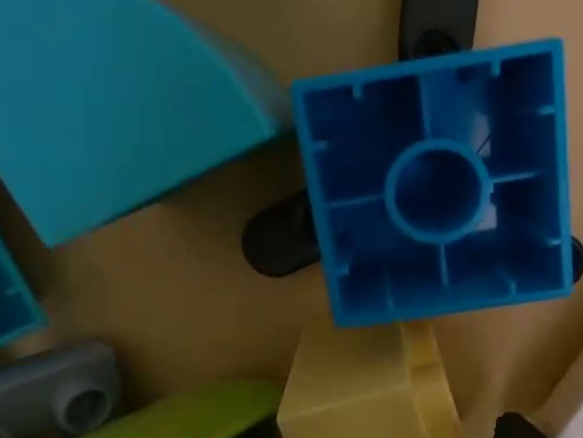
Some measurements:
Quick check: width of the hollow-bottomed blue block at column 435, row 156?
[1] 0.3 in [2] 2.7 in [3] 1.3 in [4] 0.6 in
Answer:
3
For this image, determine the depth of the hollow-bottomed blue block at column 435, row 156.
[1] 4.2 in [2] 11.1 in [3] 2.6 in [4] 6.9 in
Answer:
3
